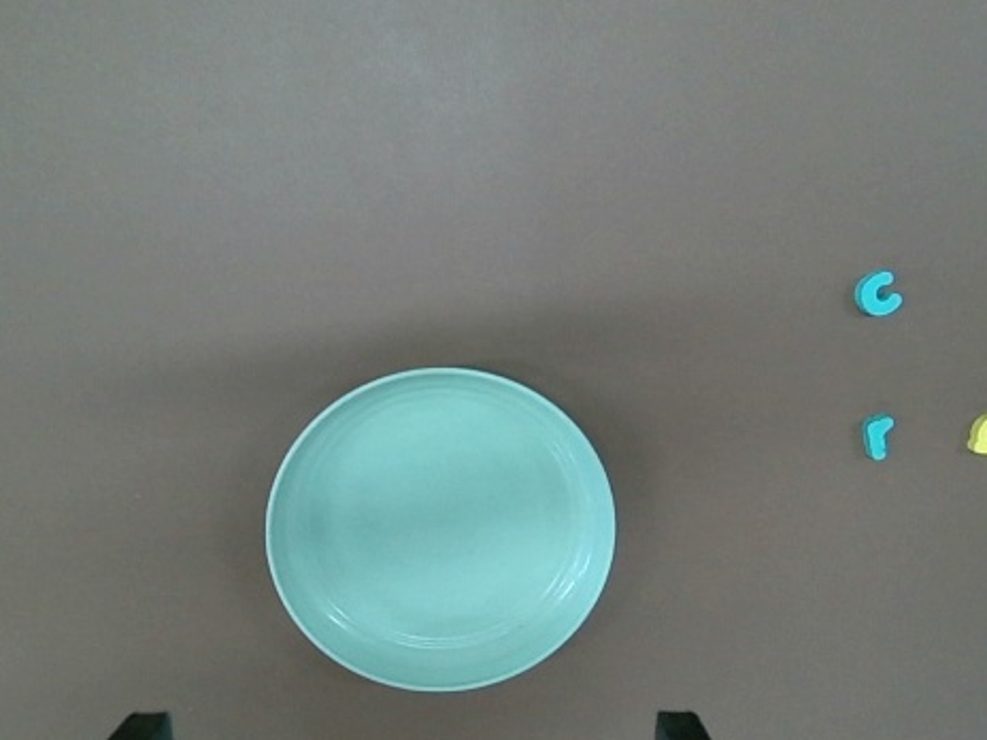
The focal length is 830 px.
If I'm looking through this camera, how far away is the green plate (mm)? 482
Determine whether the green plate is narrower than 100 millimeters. no
